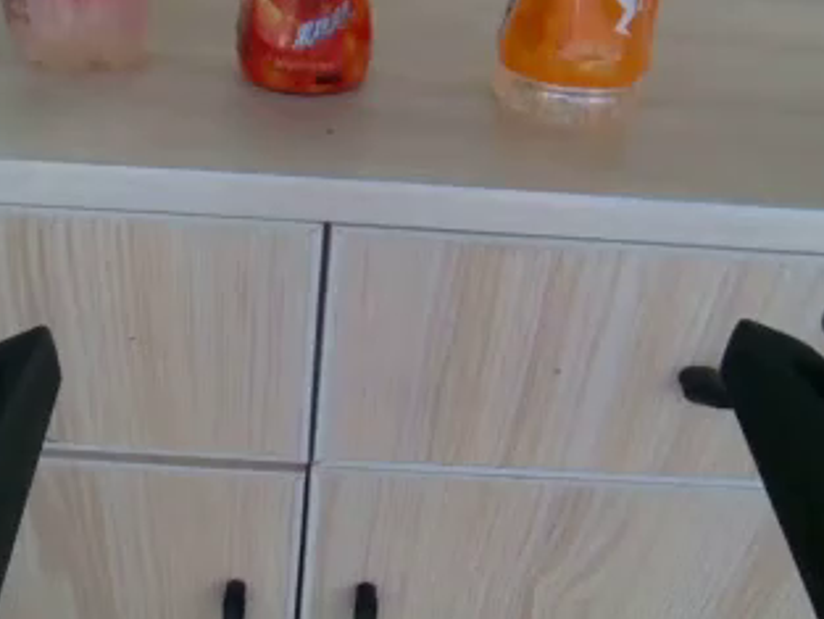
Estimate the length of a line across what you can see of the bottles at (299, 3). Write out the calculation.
Physical size ≈ 5.1 cm
Endpoints: (243, 3), (369, 3)
Apparent size = 369 - 243 = 126 px
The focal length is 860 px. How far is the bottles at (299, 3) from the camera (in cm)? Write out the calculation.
Depth = focal length · physical size / apparent size = 860 · 5.1 / 126 = 34.8 cm
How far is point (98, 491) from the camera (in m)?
0.392
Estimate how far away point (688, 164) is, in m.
0.336
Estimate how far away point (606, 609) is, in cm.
45.6
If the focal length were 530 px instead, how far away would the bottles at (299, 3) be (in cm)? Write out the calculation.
Depth = focal length · physical size / apparent size = 530 · 5.1 / 126 = 21.5 cm
